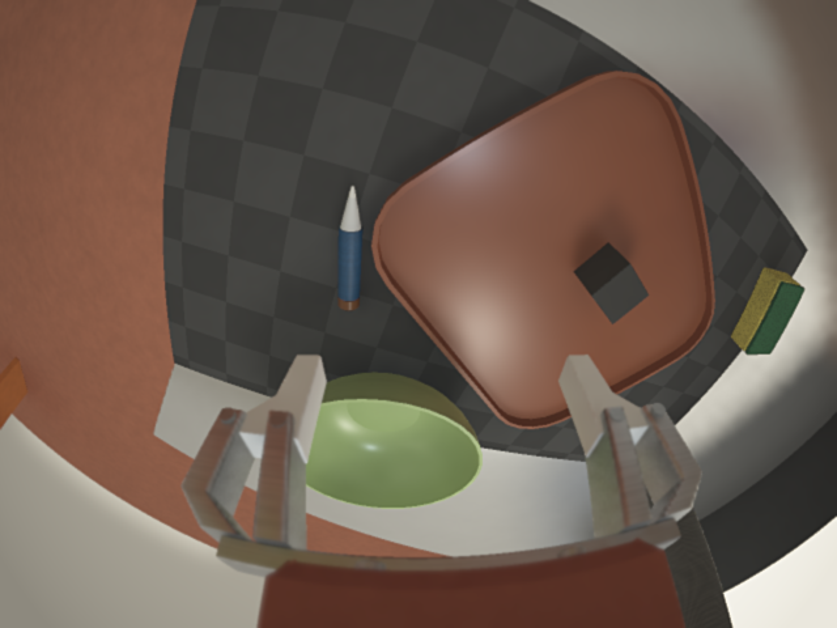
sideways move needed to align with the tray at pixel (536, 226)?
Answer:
76 mm right
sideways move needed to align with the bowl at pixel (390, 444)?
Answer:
39 mm left
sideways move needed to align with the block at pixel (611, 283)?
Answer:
126 mm right
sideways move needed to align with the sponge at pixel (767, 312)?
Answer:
358 mm right
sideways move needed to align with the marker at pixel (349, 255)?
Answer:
55 mm left
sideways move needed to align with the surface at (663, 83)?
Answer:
169 mm right
